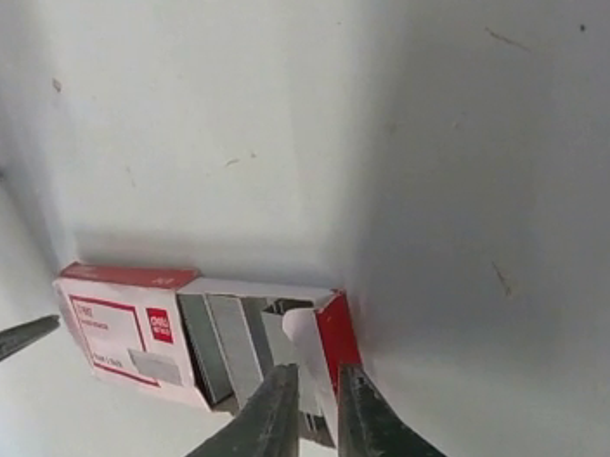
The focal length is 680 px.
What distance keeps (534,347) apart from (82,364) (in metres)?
0.21

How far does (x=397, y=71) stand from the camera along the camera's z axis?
12.1 cm

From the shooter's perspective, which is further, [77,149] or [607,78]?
[77,149]

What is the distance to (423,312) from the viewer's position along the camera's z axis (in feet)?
0.45

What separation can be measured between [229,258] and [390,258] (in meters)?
0.05

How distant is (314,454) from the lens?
0.610ft

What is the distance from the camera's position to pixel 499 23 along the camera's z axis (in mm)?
105

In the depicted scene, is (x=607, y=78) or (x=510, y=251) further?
(x=510, y=251)

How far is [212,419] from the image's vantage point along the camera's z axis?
0.711ft

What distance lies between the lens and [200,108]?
16.2 centimetres

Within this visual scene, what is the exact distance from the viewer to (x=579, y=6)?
96mm

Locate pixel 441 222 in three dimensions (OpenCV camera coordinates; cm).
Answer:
(2.5, -0.1, 12.5)

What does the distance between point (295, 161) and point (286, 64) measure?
20 mm

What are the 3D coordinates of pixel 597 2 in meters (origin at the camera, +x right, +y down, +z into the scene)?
(0.040, -0.031, 0.094)

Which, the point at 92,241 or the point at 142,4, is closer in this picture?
the point at 142,4

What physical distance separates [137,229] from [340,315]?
0.08 meters

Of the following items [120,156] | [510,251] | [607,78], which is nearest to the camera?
[607,78]

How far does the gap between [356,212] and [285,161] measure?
0.81 inches

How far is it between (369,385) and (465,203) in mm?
37

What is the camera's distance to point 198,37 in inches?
6.08

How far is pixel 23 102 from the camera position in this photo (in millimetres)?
225

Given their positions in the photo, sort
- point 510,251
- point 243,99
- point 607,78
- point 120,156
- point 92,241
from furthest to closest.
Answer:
point 92,241
point 120,156
point 243,99
point 510,251
point 607,78

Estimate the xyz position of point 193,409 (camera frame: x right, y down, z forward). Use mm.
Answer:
(-38, 61, 225)
